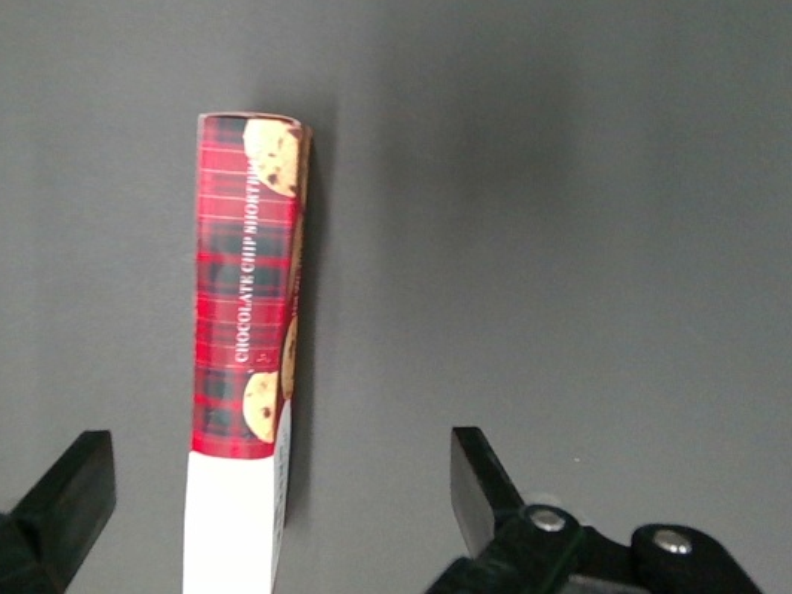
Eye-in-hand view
Should the hand be moved left or right to match up with the box seen at 244,358?
[A] left
[B] right
Answer:
A
how far till the fingertips are even with the box seen at 244,358
[A] 7.5 cm
[B] 15.2 cm
[C] 30.5 cm
[D] 61.6 cm
Answer:
A
